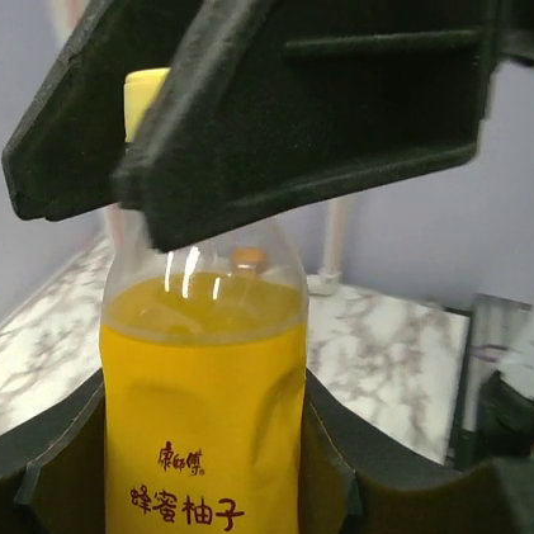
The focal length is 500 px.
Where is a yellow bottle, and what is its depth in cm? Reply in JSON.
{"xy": [202, 341], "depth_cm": 8.8}
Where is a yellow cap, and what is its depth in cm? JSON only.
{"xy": [142, 85], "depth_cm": 8.3}
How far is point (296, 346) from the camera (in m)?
0.101
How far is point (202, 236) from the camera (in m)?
0.073
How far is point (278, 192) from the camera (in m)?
0.081
